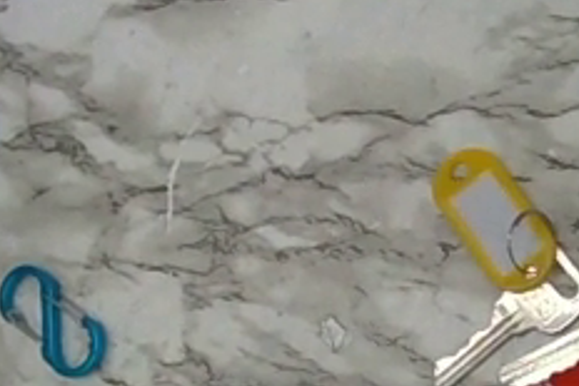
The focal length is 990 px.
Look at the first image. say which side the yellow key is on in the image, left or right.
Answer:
right
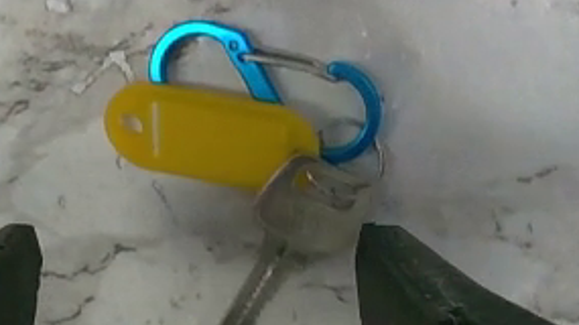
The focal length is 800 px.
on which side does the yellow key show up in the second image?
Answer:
left
